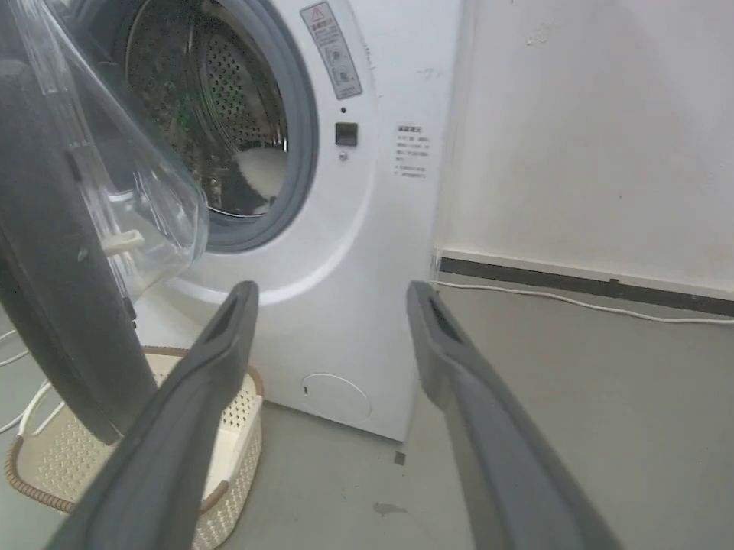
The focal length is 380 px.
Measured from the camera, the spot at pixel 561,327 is 86.9 centimetres away.
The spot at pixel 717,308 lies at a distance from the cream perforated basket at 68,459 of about 129.5 centimetres.
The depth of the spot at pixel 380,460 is 60.1 centimetres.
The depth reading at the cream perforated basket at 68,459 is 49.0 centimetres.
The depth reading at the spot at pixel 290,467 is 58.0 centimetres.
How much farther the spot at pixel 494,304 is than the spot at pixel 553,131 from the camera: 14.4 centimetres.
